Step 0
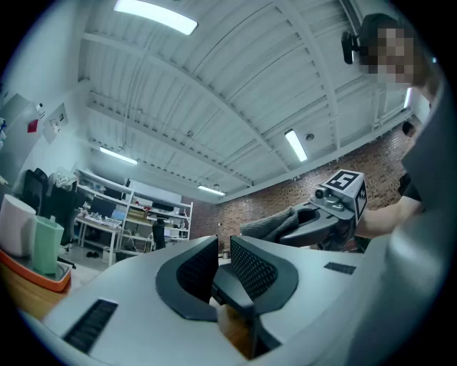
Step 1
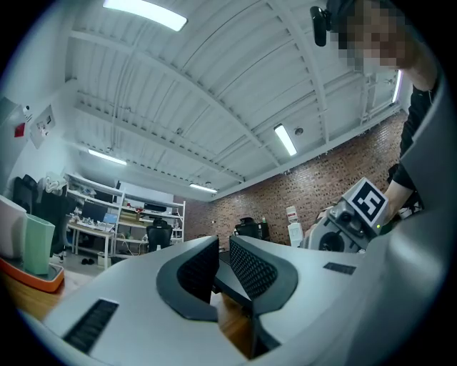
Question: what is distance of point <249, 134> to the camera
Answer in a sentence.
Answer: Along the camera's viewing axis, point <249, 134> is 2.2 meters out.

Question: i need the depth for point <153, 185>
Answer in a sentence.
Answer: Point <153, 185> appears at a camera distance of 3.5 meters.

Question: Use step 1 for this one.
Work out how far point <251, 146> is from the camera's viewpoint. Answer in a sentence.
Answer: The z-distance from the camera to point <251, 146> is 2.7 meters.

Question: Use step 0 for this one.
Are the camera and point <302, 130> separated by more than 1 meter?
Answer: yes

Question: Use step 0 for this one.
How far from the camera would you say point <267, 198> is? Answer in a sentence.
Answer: Point <267, 198> lies at roughly 3.3 meters from the camera.

